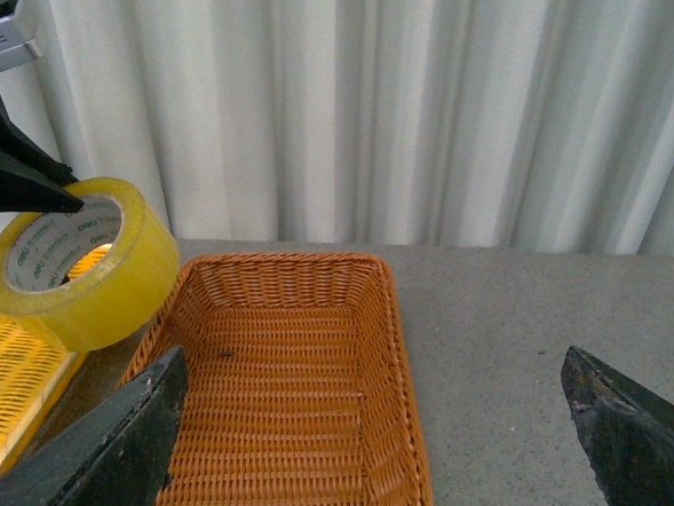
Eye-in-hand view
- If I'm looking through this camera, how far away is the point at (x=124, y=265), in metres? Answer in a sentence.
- From the lens, the point at (x=124, y=265) is about 0.263 meters away.
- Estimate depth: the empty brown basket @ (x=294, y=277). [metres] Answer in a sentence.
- The picture puts the empty brown basket @ (x=294, y=277) at a depth of 0.548 meters.
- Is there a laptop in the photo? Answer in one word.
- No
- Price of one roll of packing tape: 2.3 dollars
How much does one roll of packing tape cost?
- One roll of packing tape costs 2.3 dollars.
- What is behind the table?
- A pale curtain
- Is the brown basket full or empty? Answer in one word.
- Empty
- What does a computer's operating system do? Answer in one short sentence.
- It manages the computer's hardware and lets other programs run.
